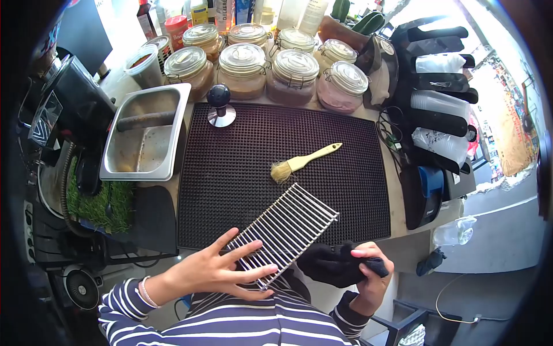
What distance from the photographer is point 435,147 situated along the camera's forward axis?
0.920ft

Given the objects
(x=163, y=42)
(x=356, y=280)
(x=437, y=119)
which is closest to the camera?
(x=356, y=280)

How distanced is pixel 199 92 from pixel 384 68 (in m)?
0.478

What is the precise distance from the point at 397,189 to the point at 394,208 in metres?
0.052

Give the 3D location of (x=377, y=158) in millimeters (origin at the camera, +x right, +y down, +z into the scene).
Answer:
(238, -42, 386)

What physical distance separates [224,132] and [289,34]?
0.292 m

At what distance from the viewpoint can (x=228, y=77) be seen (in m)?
0.310

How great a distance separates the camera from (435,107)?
0.290 m

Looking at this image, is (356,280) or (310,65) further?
(310,65)

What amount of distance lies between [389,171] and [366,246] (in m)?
0.249

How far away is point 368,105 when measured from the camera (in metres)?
0.429

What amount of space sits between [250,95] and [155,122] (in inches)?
7.92

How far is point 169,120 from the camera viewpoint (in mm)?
220

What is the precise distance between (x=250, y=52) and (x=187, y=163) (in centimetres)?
25.1

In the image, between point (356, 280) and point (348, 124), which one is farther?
point (348, 124)

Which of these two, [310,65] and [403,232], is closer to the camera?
[310,65]

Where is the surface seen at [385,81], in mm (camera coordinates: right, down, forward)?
(290, -261, 374)

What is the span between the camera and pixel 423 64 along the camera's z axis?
261mm

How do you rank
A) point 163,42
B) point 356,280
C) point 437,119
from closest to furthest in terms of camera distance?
point 356,280 < point 163,42 < point 437,119

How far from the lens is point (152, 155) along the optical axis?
0.294 meters

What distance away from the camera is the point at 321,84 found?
1.220 ft

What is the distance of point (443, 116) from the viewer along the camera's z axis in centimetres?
38.7

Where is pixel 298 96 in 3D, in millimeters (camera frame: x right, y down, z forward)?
(39, -170, 354)
